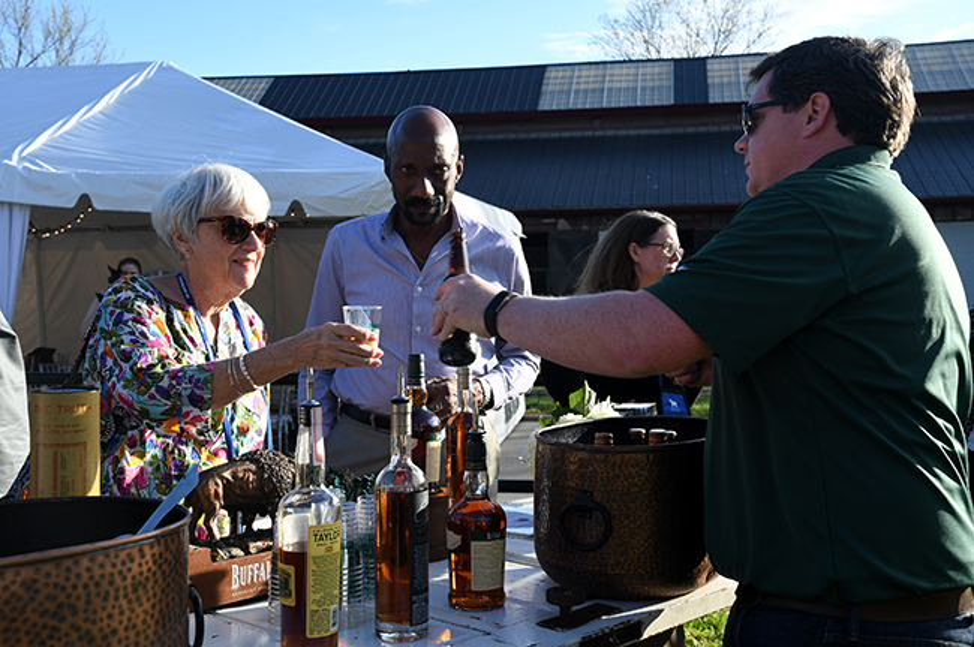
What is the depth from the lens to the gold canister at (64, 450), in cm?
156.7
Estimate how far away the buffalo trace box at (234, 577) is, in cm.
172.7
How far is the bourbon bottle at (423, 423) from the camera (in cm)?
191.5
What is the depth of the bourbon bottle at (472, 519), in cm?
167.7
